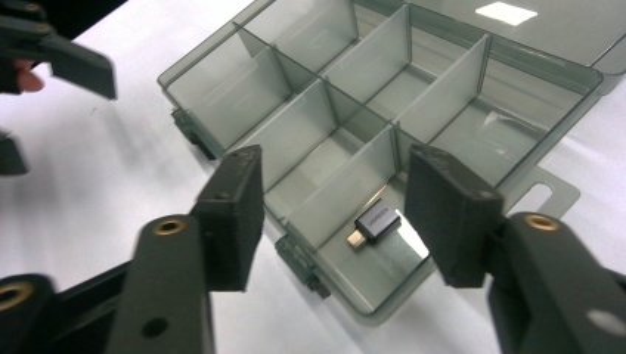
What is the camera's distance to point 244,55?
23.0cm

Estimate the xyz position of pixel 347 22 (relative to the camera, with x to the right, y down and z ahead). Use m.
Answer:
(0.024, -0.105, 0.217)

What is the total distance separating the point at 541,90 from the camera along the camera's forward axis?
16.9 cm

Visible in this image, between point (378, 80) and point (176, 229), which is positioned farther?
point (378, 80)

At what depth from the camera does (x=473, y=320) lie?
131mm

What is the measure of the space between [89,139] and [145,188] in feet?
0.315

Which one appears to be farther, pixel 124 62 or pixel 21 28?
pixel 124 62

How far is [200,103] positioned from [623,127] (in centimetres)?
21.5

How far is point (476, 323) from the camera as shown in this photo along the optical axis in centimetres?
13.0

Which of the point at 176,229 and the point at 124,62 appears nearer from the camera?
the point at 176,229

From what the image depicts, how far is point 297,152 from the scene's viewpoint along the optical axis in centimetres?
18.7

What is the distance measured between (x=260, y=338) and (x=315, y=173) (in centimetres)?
9.1

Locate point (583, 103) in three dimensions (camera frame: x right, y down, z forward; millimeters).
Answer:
(102, -27, 120)

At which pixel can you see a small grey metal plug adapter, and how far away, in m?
(377, 223), 0.154 m

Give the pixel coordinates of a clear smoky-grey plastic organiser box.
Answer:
(473,126)

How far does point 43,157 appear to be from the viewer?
278 mm

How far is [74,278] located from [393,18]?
0.247m

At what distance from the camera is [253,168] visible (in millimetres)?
89

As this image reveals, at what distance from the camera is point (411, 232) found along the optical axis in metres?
0.155
